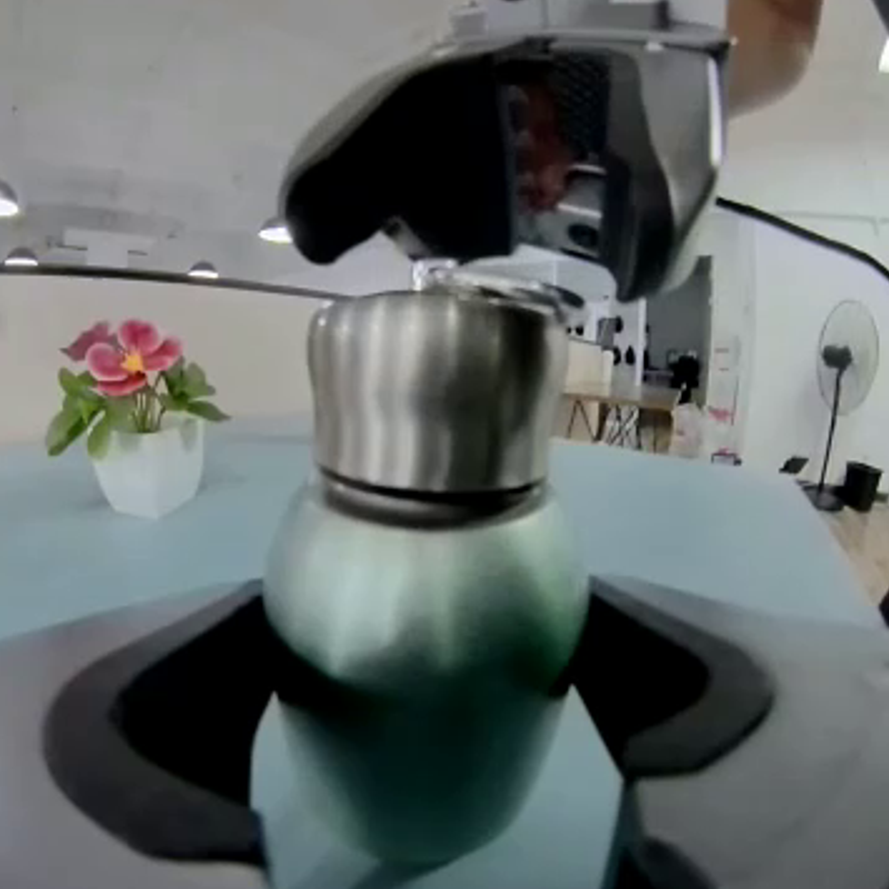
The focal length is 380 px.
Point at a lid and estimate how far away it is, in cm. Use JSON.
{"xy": [426, 391], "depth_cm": 7.1}
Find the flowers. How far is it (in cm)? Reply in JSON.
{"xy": [121, 359], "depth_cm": 22.6}
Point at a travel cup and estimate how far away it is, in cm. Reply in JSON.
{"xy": [421, 627], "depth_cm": 7.0}
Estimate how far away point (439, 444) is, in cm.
7.3
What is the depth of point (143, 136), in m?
2.916
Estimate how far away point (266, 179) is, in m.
4.075
